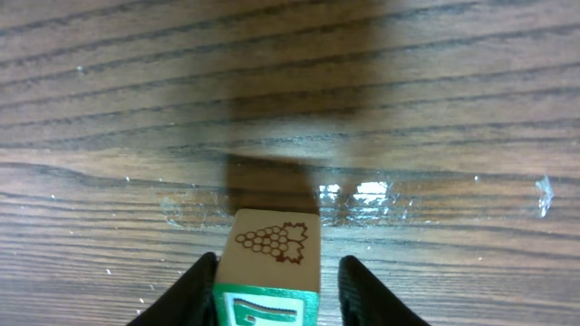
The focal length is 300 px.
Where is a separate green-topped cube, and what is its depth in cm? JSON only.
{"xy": [266, 288], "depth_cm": 7.8}
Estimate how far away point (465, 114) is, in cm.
8.1
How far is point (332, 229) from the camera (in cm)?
10.7
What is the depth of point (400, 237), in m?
0.106
